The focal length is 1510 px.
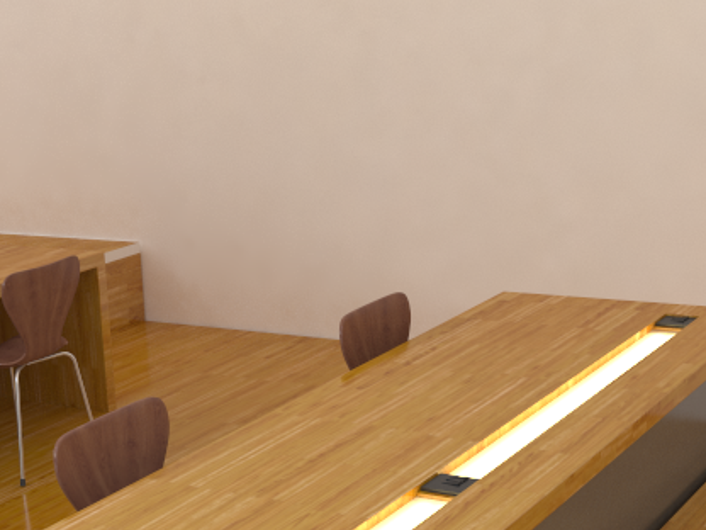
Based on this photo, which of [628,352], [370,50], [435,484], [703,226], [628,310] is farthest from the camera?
[370,50]

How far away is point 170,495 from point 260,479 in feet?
0.62

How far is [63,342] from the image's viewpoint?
5.02 meters

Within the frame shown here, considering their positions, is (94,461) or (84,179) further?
(84,179)

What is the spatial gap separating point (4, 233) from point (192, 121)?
1297 millimetres

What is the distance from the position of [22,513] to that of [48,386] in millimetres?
1211

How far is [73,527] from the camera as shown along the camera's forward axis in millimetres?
2736

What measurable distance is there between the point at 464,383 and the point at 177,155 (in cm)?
341

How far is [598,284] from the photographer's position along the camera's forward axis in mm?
5950

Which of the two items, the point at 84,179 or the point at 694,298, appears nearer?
the point at 694,298

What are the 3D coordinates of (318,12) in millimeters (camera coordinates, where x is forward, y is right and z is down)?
(6302, -150, -1028)

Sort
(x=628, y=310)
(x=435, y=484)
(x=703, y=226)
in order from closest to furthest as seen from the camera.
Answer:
(x=435, y=484), (x=628, y=310), (x=703, y=226)

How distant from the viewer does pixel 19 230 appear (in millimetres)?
7305

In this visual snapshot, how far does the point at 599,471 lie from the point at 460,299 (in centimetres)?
313

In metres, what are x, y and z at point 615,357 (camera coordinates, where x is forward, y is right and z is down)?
(3.88, 0.65, 0.24)

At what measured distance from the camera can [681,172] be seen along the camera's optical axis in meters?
5.72

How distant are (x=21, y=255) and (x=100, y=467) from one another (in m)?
2.52

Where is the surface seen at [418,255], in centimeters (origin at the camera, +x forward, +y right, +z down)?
(629, 26, -3)

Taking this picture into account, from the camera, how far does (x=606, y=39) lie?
5761 mm

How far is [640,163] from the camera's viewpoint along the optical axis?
19.0ft

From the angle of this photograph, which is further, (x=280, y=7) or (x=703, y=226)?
(x=280, y=7)

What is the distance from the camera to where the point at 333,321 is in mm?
6546

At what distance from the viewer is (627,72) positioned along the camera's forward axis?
575cm
